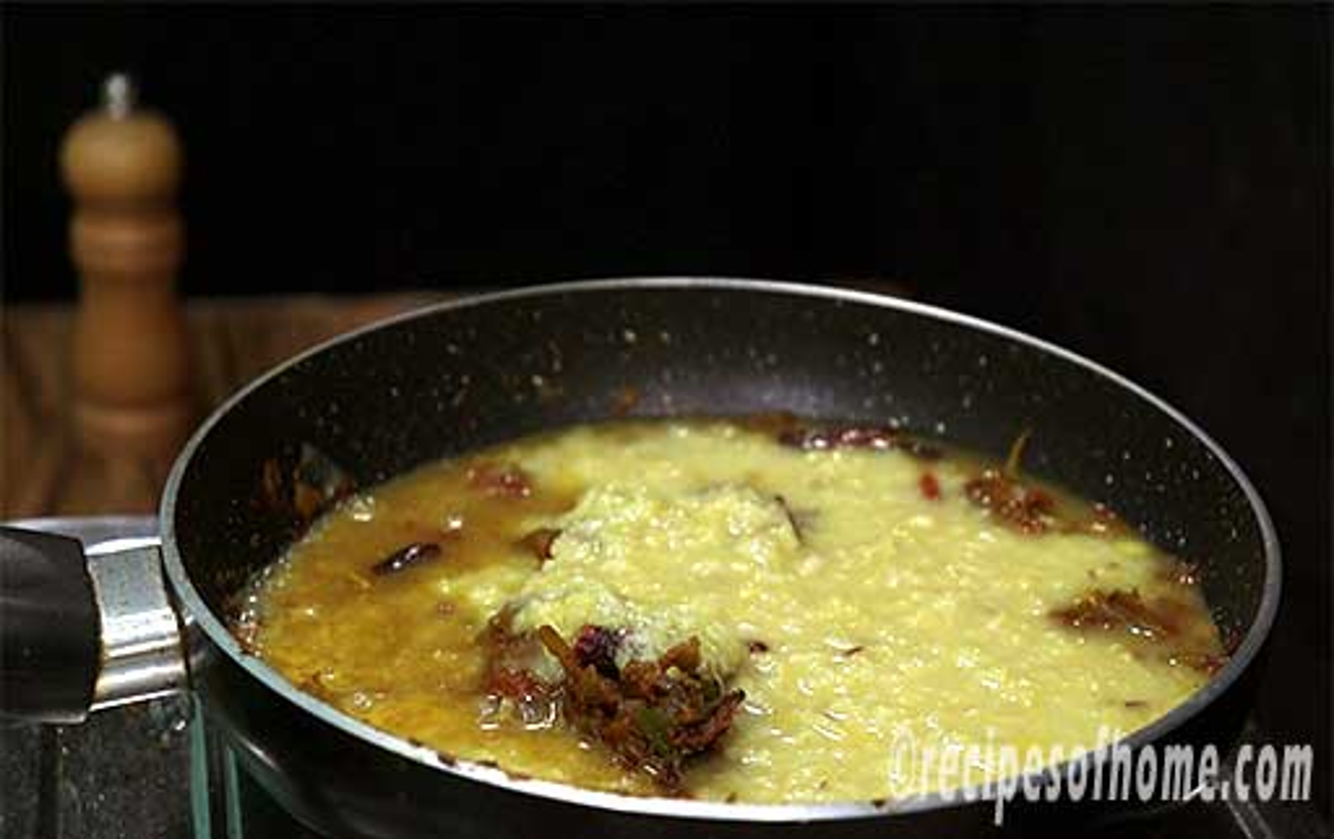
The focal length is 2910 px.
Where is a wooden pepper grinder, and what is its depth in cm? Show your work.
Location: (128, 282)
Edges: (118, 74), (155, 491)
Size in the image = √((155 − 118)² + (491 − 74)²) = 419 px
Actual size ≈ 17.5 cm
Depth = focal length × actual size / size in the image = 2910 × 17.5 / 419 = 121.5 cm
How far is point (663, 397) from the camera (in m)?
0.895
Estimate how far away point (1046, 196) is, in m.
1.121
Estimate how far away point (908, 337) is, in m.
0.866
